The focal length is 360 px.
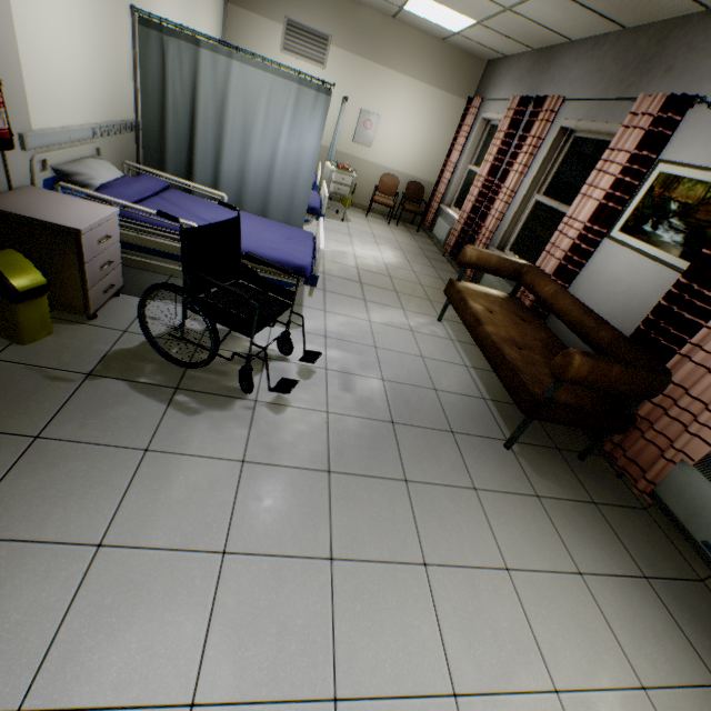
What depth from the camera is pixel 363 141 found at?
24.2 feet

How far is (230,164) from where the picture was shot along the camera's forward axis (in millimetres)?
3885

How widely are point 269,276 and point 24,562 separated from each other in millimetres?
2250

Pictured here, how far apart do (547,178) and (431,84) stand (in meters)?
3.91

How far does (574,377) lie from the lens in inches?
91.1

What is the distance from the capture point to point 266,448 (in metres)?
2.13

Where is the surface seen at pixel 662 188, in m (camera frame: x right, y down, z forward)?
(2.66, -1.45, 3.08)

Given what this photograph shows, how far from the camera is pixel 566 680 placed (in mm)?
1604

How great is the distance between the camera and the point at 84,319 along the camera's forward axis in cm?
256

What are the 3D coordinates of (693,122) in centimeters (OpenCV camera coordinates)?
(280, -192, 294)

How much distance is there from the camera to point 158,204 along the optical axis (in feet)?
9.71

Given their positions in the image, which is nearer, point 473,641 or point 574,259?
point 473,641

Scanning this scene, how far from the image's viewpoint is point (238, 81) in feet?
11.4

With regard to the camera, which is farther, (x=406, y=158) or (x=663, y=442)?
(x=406, y=158)

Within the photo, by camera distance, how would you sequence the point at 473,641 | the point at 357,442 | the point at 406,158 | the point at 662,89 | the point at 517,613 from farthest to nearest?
the point at 406,158 → the point at 662,89 → the point at 357,442 → the point at 517,613 → the point at 473,641

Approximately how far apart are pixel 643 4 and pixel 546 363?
11.3 ft

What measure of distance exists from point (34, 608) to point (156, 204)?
2.77 metres

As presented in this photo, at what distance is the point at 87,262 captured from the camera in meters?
2.30

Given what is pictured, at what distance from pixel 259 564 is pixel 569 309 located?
327cm

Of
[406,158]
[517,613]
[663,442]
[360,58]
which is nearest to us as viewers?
[517,613]

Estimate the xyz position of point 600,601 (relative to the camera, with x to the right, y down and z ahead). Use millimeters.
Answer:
(1359, 1365, 1973)

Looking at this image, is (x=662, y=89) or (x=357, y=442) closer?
(x=357, y=442)

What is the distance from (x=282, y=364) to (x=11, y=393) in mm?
1568
